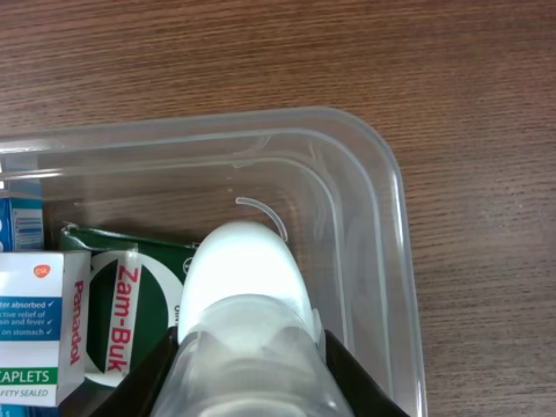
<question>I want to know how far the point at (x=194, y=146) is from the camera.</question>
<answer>I'd estimate 17.8 cm.</answer>
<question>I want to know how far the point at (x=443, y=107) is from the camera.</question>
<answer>I'd estimate 19.0 cm.</answer>
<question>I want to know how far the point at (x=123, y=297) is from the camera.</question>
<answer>I'd estimate 14.6 cm.</answer>
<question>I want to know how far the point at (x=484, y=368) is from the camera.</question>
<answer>I'd estimate 19.0 cm.</answer>
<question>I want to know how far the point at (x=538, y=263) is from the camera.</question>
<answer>I'd estimate 19.2 cm.</answer>
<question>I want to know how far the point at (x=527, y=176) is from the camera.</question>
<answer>I'd estimate 19.3 cm.</answer>
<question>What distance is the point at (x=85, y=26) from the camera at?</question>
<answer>Estimated at 17.9 cm.</answer>
